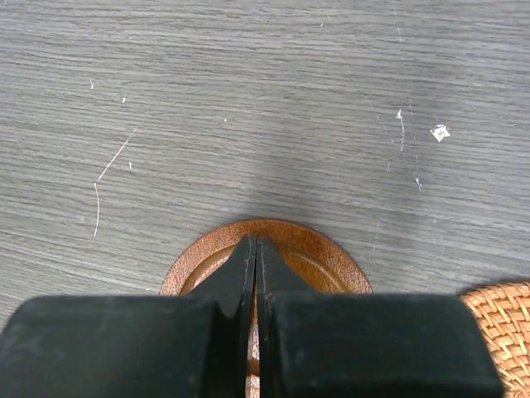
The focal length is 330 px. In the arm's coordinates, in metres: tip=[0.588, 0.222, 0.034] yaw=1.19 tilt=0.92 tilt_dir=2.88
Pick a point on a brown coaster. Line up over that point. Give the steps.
Brown coaster: pixel (311, 254)
Where the gripper would land: (260, 239)
Offset right in the picture ≈ 0.025 m
Offset up in the picture ≈ -0.005 m
Picture right, in the arm's axes = (cos(yaw), sin(yaw)) = (cos(1.19), sin(1.19)) = (0.372, 0.928)
Picture up, in the arm's axes = (-sin(yaw), cos(yaw)) = (-0.928, 0.372)
Move = offset right * picture right + offset up * picture up = 0.025 * (0.372, 0.928) + (-0.005) * (-0.928, 0.372) = (0.014, 0.021) m
Goal = tip + move = (0.588, 0.222) + (0.014, 0.021) = (0.602, 0.243) m
Length of the move = sqrt(0.014^2 + 0.021^2) = 0.025 m
Lined up before moving (within 0.02 m)? 0.025 >= 0.02, so no
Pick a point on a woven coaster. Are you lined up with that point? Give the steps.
Woven coaster: pixel (499, 307)
Where the gripper would land: (260, 239)
Offset right in the picture ≈ 0.105 m
Offset up in the picture ≈ -0.028 m
Picture right, in the arm's axes = (cos(yaw), sin(yaw)) = (cos(1.19), sin(1.19)) = (0.372, 0.928)
Picture up, in the arm's axes = (-sin(yaw), cos(yaw)) = (-0.928, 0.372)
Move = offset right * picture right + offset up * picture up = 0.105 * (0.372, 0.928) + (-0.028) * (-0.928, 0.372) = (0.065, 0.087) m
Goal = tip + move = (0.588, 0.222) + (0.065, 0.087) = (0.653, 0.309) m
Length of the move = sqrt(0.065^2 + 0.087^2) = 0.109 m
Lined up (within 0.02 m)? 0.109 >= 0.02, so no
